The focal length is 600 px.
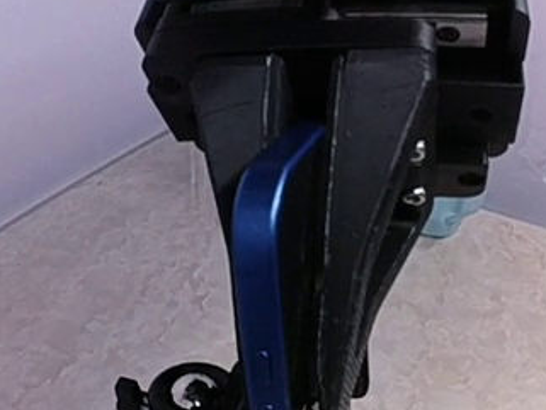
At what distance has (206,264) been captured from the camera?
1.944 ft

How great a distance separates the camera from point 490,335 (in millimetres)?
503

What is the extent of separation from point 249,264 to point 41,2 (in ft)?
2.119

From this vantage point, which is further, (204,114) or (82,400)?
(82,400)

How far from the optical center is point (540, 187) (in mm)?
733

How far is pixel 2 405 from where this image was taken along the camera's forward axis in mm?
421

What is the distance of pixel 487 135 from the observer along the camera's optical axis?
0.513ft

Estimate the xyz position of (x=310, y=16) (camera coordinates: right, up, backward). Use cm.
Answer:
(0.8, 4.4, -13.4)

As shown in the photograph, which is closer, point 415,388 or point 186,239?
point 415,388

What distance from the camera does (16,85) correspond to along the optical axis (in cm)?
64.0

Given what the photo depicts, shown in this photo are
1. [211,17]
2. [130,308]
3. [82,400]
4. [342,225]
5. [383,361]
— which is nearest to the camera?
[342,225]

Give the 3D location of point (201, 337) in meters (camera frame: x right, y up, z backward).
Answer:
(-0.062, -0.111, -0.499)

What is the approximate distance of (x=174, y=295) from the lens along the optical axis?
548 mm

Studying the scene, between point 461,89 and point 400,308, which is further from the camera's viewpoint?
point 400,308

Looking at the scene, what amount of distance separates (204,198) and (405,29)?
1.936 ft

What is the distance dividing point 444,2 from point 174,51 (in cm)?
6.6

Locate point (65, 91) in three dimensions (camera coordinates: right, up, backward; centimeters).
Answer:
(-25.9, 14.1, -71.0)

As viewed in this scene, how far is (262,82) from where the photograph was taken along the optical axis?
0.131 m

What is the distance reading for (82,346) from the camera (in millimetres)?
483

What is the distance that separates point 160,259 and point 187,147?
0.268 meters

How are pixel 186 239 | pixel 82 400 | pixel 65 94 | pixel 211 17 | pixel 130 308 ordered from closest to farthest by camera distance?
pixel 211 17 < pixel 82 400 < pixel 130 308 < pixel 186 239 < pixel 65 94

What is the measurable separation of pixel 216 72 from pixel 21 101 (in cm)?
59.4
